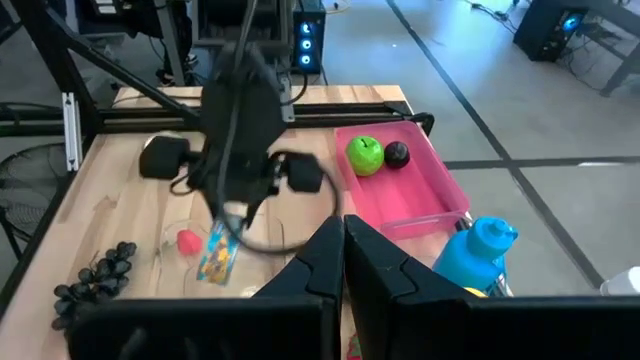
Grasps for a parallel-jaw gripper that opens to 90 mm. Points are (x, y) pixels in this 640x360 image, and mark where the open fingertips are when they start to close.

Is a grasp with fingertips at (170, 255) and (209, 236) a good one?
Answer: Yes

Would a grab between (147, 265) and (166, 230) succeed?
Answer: No

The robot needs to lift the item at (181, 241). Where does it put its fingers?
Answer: [[172, 253], [207, 238]]

